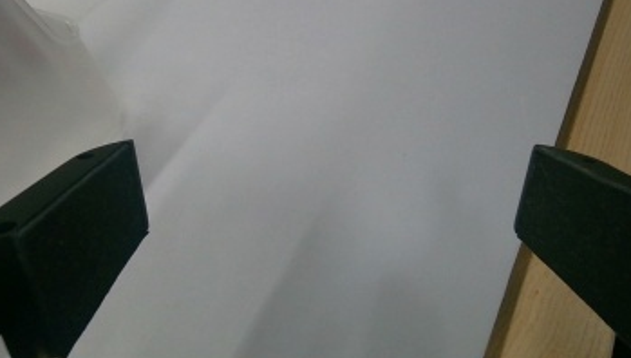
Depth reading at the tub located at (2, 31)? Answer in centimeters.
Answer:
13.3 centimeters
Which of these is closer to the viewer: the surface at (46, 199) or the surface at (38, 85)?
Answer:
the surface at (46, 199)
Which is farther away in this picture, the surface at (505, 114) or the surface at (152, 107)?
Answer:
the surface at (152, 107)
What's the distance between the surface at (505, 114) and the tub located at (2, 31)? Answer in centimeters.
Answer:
19.4 centimeters
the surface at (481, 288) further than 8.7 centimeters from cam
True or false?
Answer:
true
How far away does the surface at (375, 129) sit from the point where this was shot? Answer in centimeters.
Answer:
17.3 centimeters
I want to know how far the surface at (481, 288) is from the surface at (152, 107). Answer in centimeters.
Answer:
17.6 centimeters
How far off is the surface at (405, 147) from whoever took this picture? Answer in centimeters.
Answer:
16.5 centimeters
